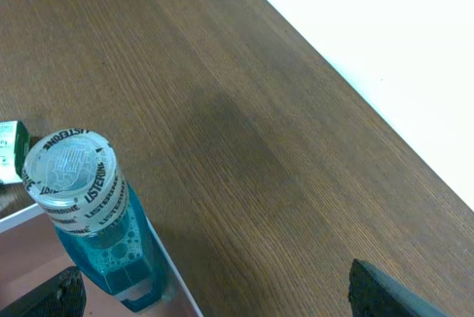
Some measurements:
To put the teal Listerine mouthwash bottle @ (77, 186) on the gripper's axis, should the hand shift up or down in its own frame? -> up
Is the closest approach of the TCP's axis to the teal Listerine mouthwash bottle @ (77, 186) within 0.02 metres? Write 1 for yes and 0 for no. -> 0
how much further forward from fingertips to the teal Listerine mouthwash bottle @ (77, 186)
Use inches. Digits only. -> 0.8
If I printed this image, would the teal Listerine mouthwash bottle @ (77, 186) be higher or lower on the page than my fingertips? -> higher
